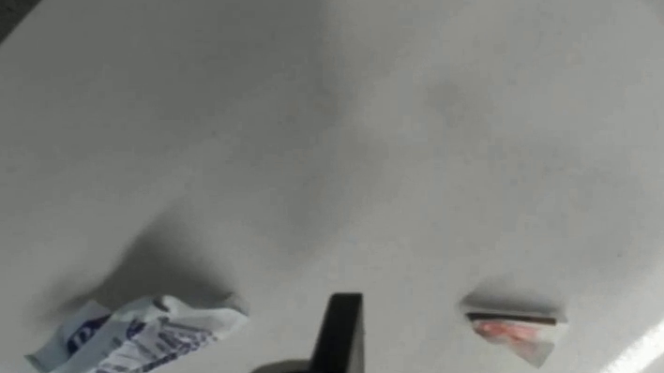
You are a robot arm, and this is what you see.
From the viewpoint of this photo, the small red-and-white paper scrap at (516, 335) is 19 cm away.
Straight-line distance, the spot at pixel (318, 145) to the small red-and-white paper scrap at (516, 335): 8 cm.
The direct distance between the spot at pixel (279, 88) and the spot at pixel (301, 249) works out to 4 cm.
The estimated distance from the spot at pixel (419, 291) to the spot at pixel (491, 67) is 6 cm.
